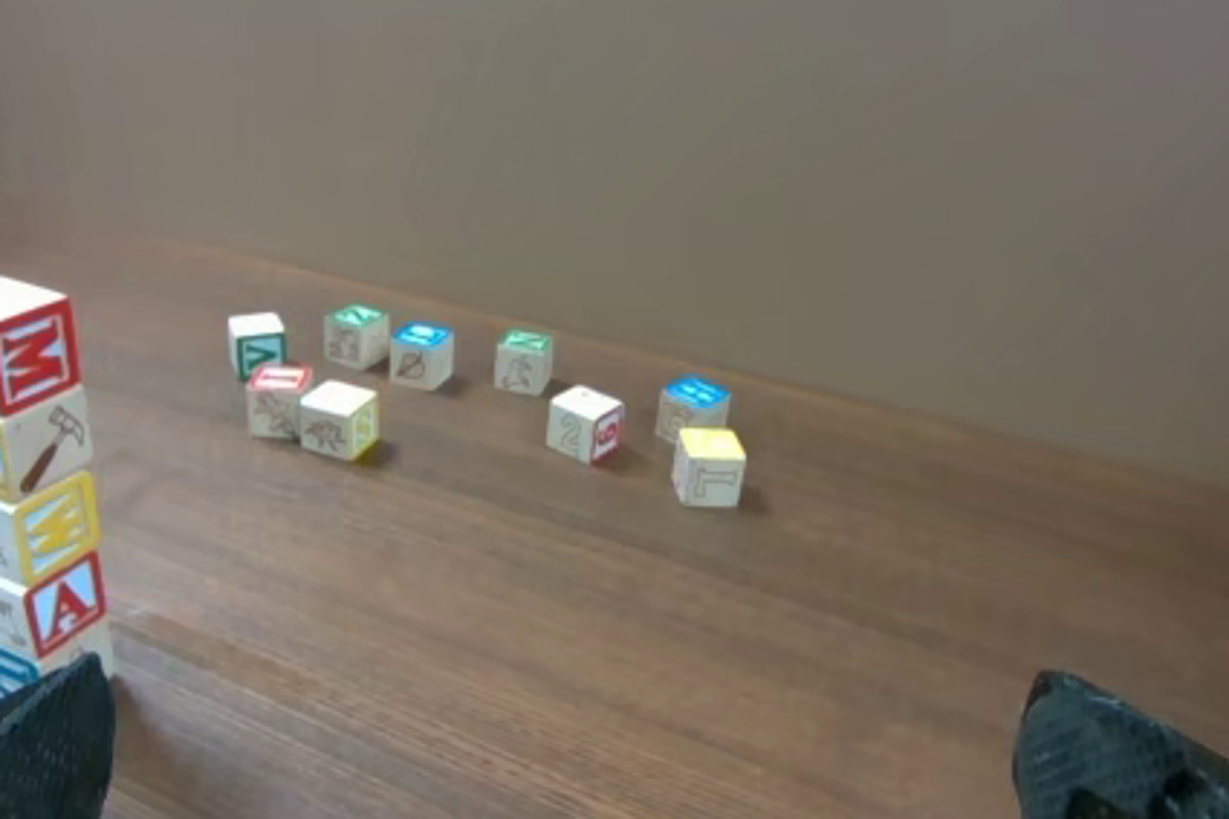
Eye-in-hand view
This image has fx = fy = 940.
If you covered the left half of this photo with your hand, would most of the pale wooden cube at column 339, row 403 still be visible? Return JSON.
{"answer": "no"}

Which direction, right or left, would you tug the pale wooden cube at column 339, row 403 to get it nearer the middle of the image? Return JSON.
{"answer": "right"}

